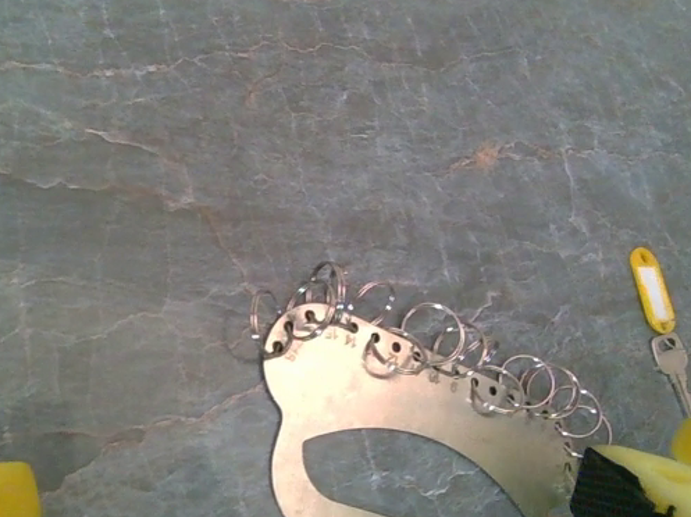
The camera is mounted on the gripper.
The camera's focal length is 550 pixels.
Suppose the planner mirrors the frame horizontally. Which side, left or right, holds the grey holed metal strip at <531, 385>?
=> left
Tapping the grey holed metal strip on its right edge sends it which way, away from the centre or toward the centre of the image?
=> toward the centre
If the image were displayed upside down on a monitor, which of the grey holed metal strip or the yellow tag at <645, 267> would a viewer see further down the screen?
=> the yellow tag
